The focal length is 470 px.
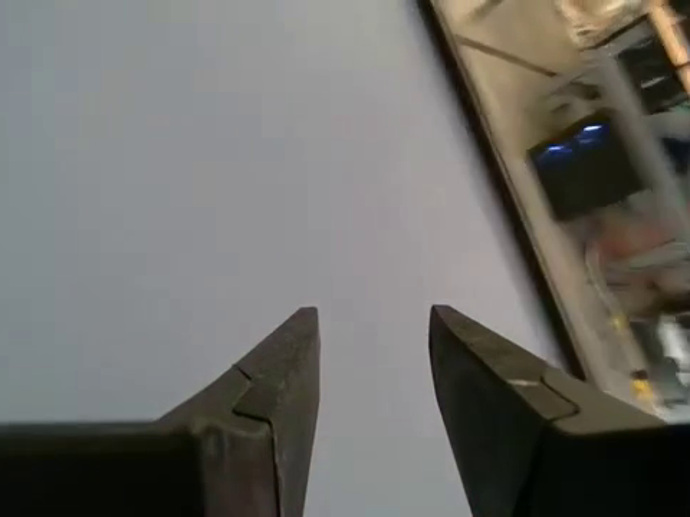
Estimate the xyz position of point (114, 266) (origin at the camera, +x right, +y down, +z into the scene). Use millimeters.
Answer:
(-95, 3, 189)

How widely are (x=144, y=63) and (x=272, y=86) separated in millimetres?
80

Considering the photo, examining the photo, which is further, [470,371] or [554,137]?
[554,137]

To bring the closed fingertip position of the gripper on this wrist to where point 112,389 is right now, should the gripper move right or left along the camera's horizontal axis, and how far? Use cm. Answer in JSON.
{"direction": "left", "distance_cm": 9.5}

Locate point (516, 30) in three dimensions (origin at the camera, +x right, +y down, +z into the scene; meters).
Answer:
(1.297, -1.725, 3.546)

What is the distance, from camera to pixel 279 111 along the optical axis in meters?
0.286

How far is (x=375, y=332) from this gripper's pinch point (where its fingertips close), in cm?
16.7

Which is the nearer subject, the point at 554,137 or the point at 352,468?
the point at 352,468

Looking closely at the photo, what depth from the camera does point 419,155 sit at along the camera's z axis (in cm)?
37.3

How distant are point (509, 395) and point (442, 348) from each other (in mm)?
29

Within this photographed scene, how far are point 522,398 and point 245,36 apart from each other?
0.288 meters

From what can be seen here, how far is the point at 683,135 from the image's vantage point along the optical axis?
2.557 m

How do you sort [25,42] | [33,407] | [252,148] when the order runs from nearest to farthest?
[33,407] → [25,42] → [252,148]

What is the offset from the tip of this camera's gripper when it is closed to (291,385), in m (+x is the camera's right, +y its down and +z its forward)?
(-0.015, 0.002, -0.038)

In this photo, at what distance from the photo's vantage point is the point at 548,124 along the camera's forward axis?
3.259m

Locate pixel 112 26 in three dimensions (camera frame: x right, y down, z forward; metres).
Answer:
(-0.117, -0.116, 0.228)

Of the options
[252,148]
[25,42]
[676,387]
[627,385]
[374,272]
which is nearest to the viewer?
[25,42]

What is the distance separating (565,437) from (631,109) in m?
3.114

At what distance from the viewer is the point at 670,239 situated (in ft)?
9.047

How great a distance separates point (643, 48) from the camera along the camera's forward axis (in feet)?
8.476

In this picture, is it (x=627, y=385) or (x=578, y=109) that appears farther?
(x=578, y=109)

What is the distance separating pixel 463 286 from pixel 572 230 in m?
2.852

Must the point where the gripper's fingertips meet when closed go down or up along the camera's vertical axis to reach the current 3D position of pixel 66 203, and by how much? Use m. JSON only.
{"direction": "up", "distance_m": 0.040}

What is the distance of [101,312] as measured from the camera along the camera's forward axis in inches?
7.06

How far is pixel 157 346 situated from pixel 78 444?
16.6cm

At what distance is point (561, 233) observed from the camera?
9.031 feet

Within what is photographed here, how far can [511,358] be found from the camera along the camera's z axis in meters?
0.079
